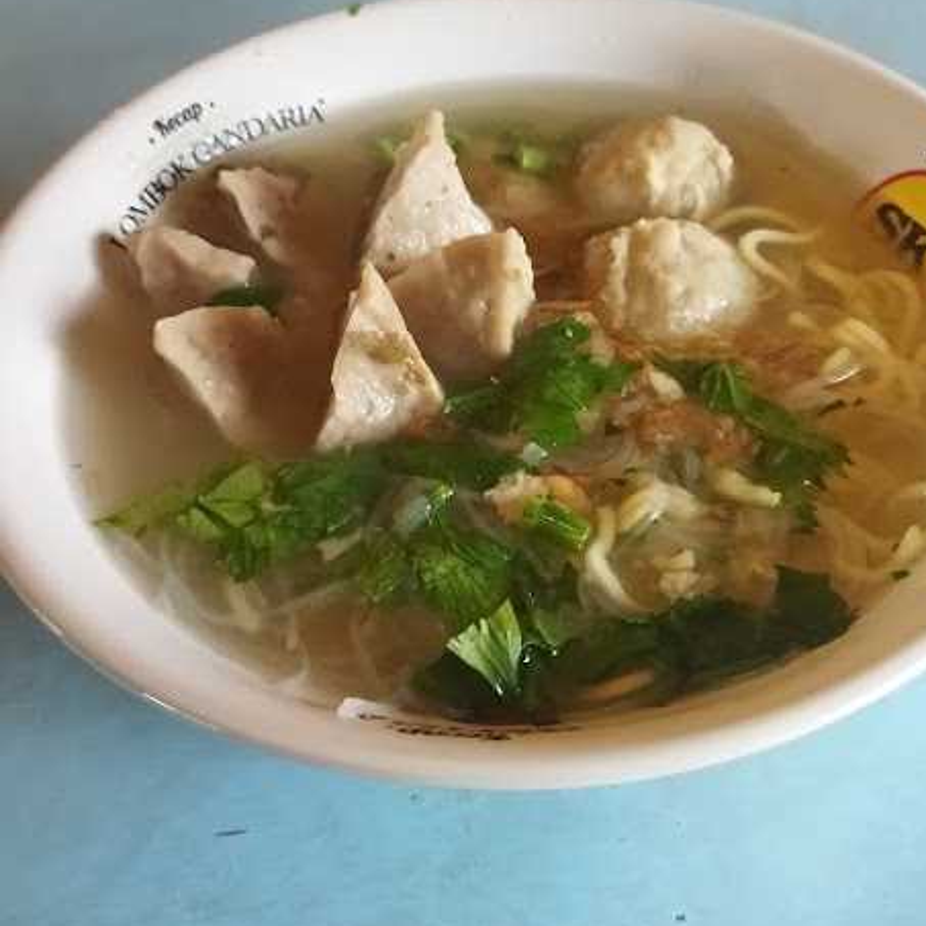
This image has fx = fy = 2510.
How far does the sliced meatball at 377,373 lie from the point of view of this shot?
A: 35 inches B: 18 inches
B
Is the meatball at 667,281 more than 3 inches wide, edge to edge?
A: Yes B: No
B
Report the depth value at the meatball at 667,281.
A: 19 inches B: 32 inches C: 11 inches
A
